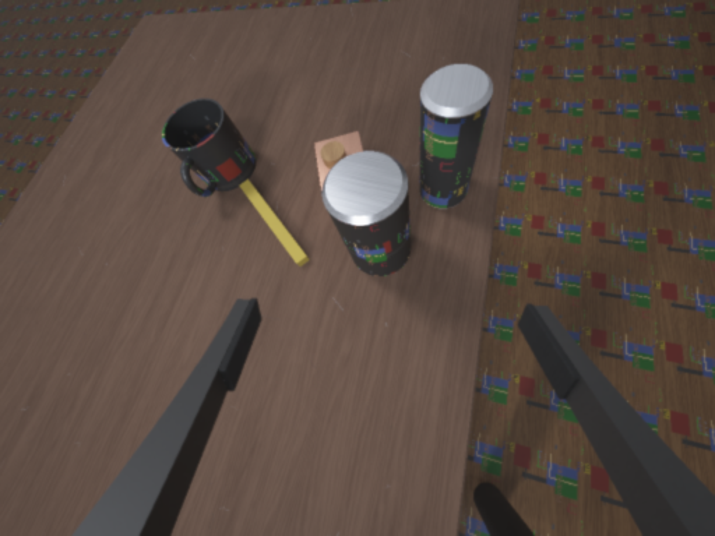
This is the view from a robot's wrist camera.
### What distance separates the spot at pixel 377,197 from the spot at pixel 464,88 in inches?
4

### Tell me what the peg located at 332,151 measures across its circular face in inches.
1

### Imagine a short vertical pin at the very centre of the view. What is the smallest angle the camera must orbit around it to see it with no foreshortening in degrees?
67

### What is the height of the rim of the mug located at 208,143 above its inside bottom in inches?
3

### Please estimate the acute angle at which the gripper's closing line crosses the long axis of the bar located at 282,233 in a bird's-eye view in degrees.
52

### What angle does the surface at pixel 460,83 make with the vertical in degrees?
90

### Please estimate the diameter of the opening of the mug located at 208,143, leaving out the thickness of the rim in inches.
3

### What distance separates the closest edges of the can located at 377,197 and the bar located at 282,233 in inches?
2

